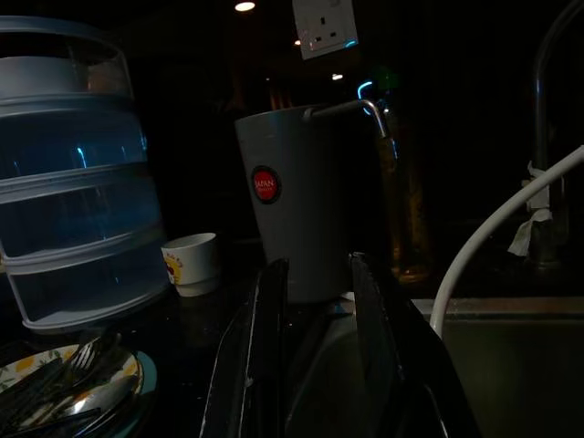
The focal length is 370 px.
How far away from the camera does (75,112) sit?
0.48m

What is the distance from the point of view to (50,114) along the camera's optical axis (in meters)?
0.47

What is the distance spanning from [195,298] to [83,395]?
0.779 ft

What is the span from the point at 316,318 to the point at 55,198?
378 millimetres

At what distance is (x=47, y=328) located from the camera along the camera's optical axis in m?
0.50

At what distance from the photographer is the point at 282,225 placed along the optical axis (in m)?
0.45

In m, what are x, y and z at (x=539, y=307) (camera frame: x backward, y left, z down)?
(-0.388, -0.268, 0.107)

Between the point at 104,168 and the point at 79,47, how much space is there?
0.537 ft

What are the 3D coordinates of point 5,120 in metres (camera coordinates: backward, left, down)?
(-0.455, 0.358, -0.109)

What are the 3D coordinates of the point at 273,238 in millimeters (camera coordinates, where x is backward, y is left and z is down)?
(-459, 23, 37)

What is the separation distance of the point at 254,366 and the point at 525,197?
33.5 centimetres

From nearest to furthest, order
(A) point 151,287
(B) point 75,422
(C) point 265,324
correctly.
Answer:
(C) point 265,324 < (B) point 75,422 < (A) point 151,287

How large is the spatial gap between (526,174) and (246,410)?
19.47 inches

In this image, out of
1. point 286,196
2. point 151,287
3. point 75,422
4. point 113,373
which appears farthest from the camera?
point 151,287

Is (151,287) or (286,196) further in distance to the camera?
(151,287)

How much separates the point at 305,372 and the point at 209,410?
35.5 centimetres

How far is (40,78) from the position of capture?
0.47m

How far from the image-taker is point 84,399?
0.30 meters

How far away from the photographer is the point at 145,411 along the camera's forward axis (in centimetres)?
28.1

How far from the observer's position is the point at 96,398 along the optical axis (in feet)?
0.94

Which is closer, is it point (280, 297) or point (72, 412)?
point (280, 297)

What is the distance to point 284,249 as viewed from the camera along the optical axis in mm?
456

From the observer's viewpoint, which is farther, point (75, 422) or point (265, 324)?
point (75, 422)
